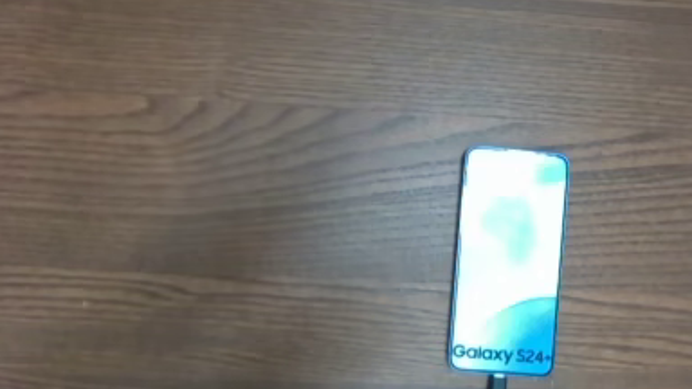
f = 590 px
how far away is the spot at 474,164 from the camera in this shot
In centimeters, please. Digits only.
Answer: 41.1
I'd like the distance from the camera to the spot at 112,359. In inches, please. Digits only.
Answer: 15.8
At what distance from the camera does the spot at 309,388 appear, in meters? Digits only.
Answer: 0.401
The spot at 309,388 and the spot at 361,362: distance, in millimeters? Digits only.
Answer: 40
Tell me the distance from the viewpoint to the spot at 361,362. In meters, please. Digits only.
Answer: 0.404
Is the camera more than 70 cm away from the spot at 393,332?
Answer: Nope.
